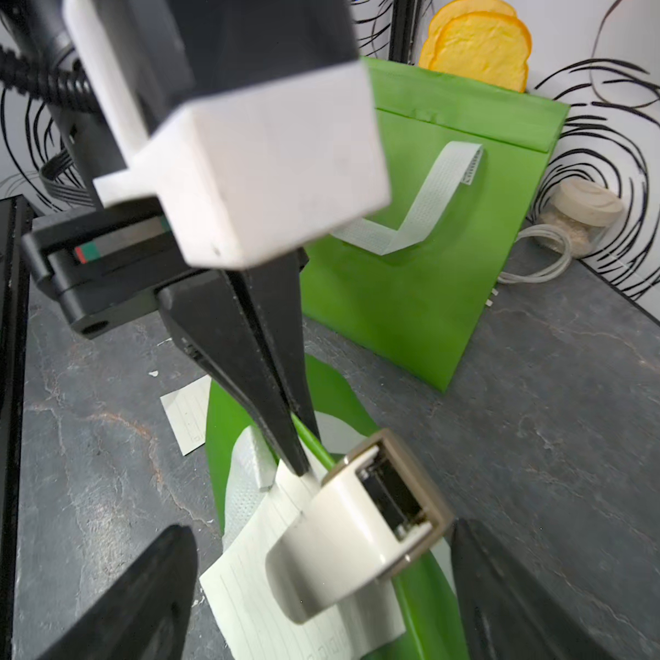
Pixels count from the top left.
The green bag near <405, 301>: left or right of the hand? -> Right
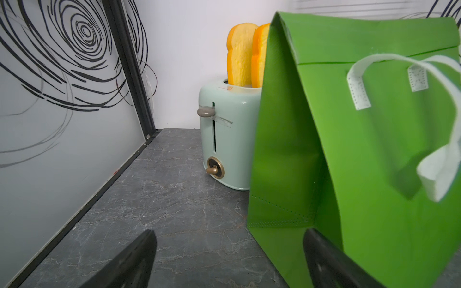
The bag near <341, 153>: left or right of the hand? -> Right
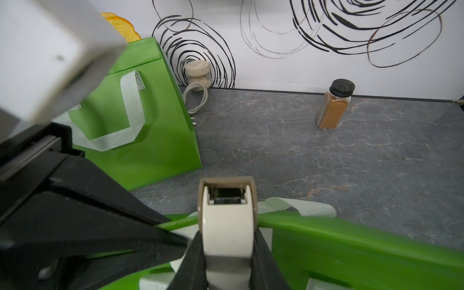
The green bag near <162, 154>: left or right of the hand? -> Left
